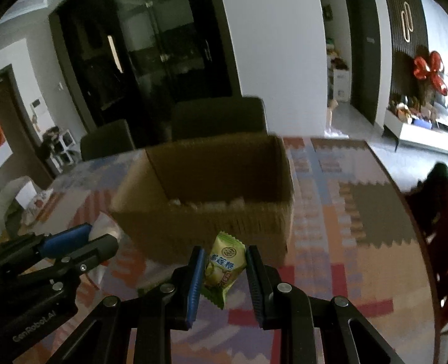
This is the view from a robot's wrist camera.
**From this vantage point, how far off is the box near <210, 216>? A rough figure will do. Use a full sentence.**
The scene depth at the box near <210, 216> is 191 mm.

**distance camera the green candy packet near <222, 270>
A rough figure will do. Use a full sentence.**
The distance between the lens and the green candy packet near <222, 270> is 106 mm.

**i need the depth for the spot at pixel <260, 332>
A rough figure will do. Use a full sentence.**
Along the camera's viewing axis, the spot at pixel <260, 332> is 198 mm out.

**Please report the distance between the lens and the spot at pixel <321, 247>. A rough figure will do. Use a full sentence.**
Measured from the camera, the spot at pixel <321, 247> is 278 mm away.

**I want to know how far the box near <210, 216> is from the spot at pixel <374, 110>. A rough figure will do. Use a full sentence.**
The real-world distance between the box near <210, 216> and the spot at pixel <374, 110> is approximately 2913 mm.

**Looking at this photo, what's the depth of the spot at pixel <103, 252>? A rough figure will do. Use a full sentence.**
The spot at pixel <103, 252> appears at a camera distance of 113 mm.

**How far apart, point to point, are the green candy packet near <222, 270> and the spot at pixel <267, 142>? A rough figure will do. Use a full sentence.**
The 3D distance between the green candy packet near <222, 270> and the spot at pixel <267, 142> comes to 222 mm.

**Is the spot at pixel <374, 110> nearer to the point the photo was taken from than the spot at pixel <267, 142>? Reply YES or NO.**
NO

